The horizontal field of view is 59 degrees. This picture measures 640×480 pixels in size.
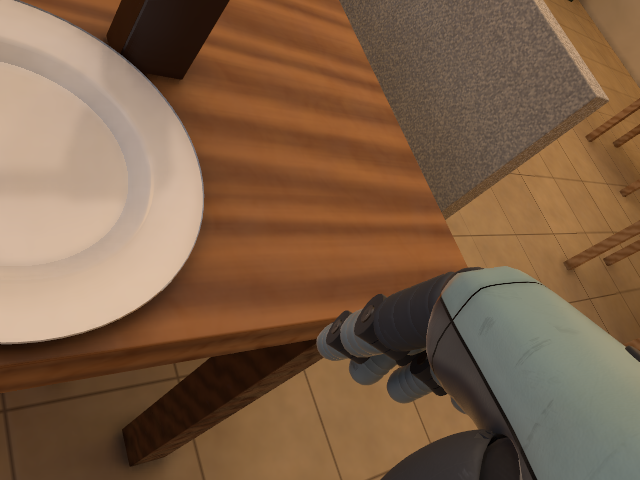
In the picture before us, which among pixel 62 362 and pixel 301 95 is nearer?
pixel 62 362

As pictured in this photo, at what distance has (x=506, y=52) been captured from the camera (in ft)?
2.624

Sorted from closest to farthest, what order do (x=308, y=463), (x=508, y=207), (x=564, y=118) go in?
(x=564, y=118)
(x=308, y=463)
(x=508, y=207)

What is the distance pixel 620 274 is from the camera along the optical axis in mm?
2755

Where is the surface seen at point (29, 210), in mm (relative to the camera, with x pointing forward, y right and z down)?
(348, -177, -18)

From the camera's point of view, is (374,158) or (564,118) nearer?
(374,158)

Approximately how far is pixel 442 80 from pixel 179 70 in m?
0.517

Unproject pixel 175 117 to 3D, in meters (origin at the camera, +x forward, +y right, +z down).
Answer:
(0.441, -0.112, -0.095)

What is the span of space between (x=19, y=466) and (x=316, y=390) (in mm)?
647

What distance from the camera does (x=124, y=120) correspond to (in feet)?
1.368

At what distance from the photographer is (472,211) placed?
2.233 m

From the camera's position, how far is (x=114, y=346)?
13.42 inches

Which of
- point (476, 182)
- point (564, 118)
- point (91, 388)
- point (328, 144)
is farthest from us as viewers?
point (91, 388)

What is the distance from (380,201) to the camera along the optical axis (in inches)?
22.59

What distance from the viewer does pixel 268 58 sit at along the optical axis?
1.925 feet

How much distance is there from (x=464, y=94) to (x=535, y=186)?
2.014m

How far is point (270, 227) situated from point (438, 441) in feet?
1.222

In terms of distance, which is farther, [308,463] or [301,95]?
[308,463]

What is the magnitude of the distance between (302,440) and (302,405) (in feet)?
0.262

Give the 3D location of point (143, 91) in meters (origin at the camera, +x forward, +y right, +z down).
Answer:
(0.436, -0.135, -0.114)

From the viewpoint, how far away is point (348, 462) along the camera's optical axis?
1315mm

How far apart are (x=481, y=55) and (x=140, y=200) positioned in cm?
61.6

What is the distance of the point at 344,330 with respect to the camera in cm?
19.6
